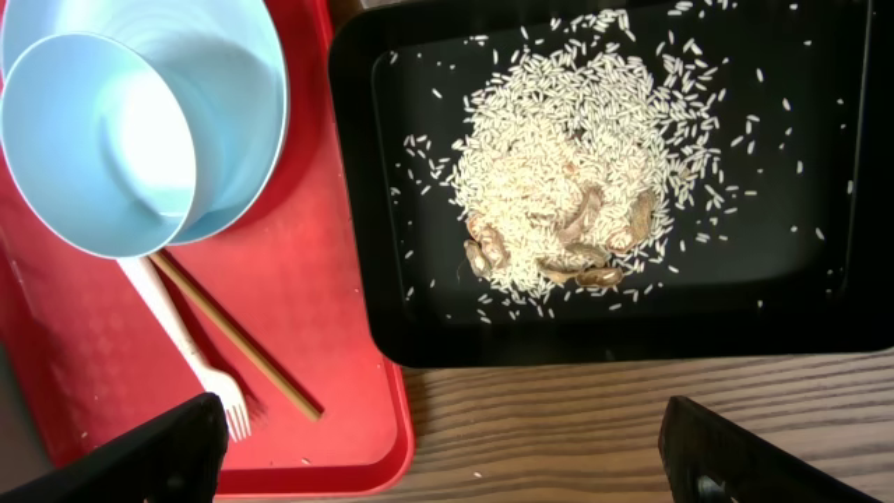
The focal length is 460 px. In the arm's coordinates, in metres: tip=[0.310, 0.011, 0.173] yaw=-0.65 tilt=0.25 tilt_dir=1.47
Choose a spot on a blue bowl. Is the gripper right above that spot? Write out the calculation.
Blue bowl: at (94, 127)
Spot straight below the gripper: (484, 246)
Error right in the picture ≈ -0.247 m
Error up in the picture ≈ 0.069 m
Picture right, in the arm's axes = (cos(yaw), sin(yaw)) = (cos(-0.65), sin(-0.65)) = (0.796, -0.605)
Picture up, in the arm's axes = (-sin(yaw), cos(yaw)) = (0.605, 0.796)
Move = error right * picture right + error up * picture up = -0.247 * (0.796, -0.605) + 0.069 * (0.605, 0.796) = (-0.155, 0.204) m
New position = tip + move = (0.310, 0.011) + (-0.155, 0.204) = (0.155, 0.215) m
Distance to move = sqrt((-0.155)^2 + 0.204^2) = 0.256 m
Lined up (within 0.02 m)? 0.256 >= 0.02, so no
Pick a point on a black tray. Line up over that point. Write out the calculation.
Black tray: at (700, 319)
Spot straight below the gripper: (484, 246)
Error right in the picture ≈ 0.124 m
Error up in the picture ≈ -0.039 m
Picture right, in the arm's axes = (cos(yaw), sin(yaw)) = (cos(-0.65), sin(-0.65)) = (0.796, -0.605)
Picture up, in the arm's axes = (-sin(yaw), cos(yaw)) = (0.605, 0.796)
Move = error right * picture right + error up * picture up = 0.124 * (0.796, -0.605) + (-0.039) * (0.605, 0.796) = (0.075, -0.106) m
New position = tip + move = (0.310, 0.011) + (0.075, -0.106) = (0.385, -0.095) m
Distance to move = sqrt(0.075^2 + (-0.106)^2) = 0.130 m
Lined up already (within 0.02 m)? 0.130 >= 0.02, so no
